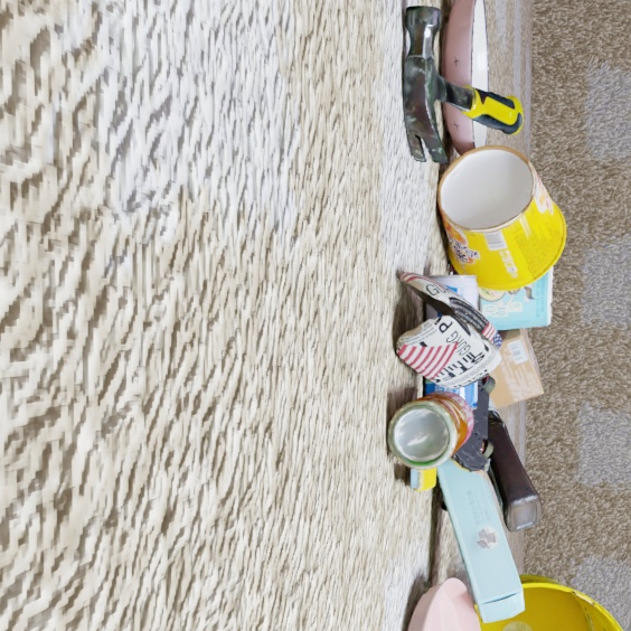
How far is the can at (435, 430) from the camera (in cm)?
89.5
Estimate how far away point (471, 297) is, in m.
0.998
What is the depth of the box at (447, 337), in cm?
91.9
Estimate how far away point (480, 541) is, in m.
1.081
